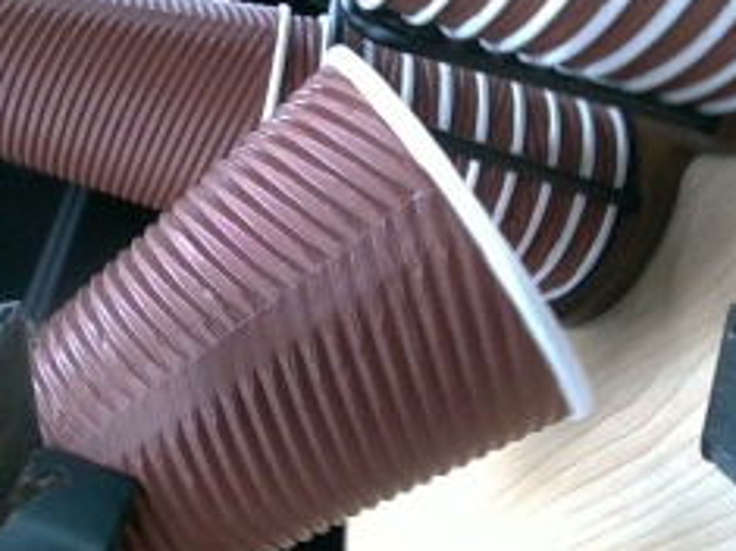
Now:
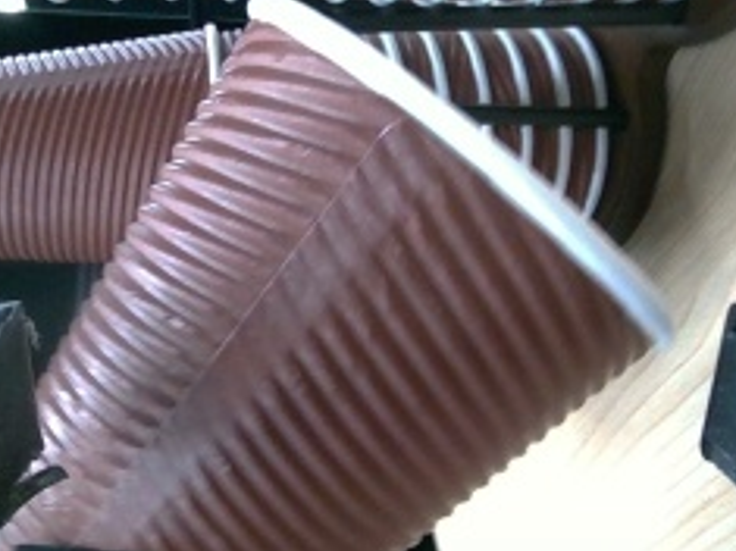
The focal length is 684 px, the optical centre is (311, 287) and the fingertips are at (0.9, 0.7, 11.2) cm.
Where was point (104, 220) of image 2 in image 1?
[140, 160]
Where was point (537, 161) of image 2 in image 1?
[547, 220]
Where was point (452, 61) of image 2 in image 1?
[497, 105]
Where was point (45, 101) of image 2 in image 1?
[114, 33]
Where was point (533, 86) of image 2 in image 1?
[563, 149]
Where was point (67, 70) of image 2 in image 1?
[142, 9]
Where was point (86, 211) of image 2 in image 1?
[126, 146]
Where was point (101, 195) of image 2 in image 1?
[144, 135]
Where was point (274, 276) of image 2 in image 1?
[298, 280]
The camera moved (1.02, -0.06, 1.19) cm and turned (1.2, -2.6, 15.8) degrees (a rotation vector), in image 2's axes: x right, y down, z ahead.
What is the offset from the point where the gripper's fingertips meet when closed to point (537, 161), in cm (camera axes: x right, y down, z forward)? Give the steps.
In image 1: (547, 220)
Lens distortion: small
With the camera's turn undone = (547, 220) rotated by (-1.2, 2.6, -15.8) degrees = (555, 167)
Disparity in x = 555 − 537 = 18 px
Pixels from centre = 555 − 311 = 244 px
Depth = (focal length × move right − pixels from centre × move ahead) ÷ disparity = (684 × 1.02 − 244 × 1.19) ÷ 18 = (697.68 − 290.36) ÷ 18 = 407.32 ÷ 18 = 22.6 cm
Right of the camera = (x − centre x) × depth ÷ focal length = (537 − 311) × 22.6 ÷ 684 = 7.5 cm
Down from the camera = (y − centre y) × depth ÷ focal length = (161 − 287) × 22.6 ÷ 684 = -4.2 cm
Offset = (right, down, depth) − fingertips = (7.5, -4.2, 22.6) − (0.9, 0.7, 11.2) = (6.6, -4.9, 11.4) cm
Would closing now pinch that exact spot? no
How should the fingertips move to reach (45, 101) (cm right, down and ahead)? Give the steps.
In image 1: (114, 33)
Lens distortion: small
With the camera's turn undone = (114, 33) rotated by (-1.2, 2.6, -15.8) degrees = (90, 110)
Disparity in x = 90 − 45 = 45 px
Pixels from centre = 90 − 311 = -221 px
Depth = (focal length × move right − pixels from centre × move ahead) ÷ disparity = (684 × 1.02 − (-221) × 1.19) ÷ 45 = (697.68 − (-262.99)) ÷ 45 = 960.67 ÷ 45 = 21.3 cm
Right of the camera = (x − centre x) × depth ÷ focal length = (45 − 311) × 21.3 ÷ 684 = -8.3 cm
Down from the camera = (y − centre y) × depth ÷ focal length = (101 − 287) × 21.3 ÷ 684 = -5.8 cm
Offset = (right, down, depth) − fingertips = (-8.3, -5.8, 21.3) − (0.9, 0.7, 11.2) = (-9.2, -6.5, 10.1) cm
Would closing now pinch that exact spot? no
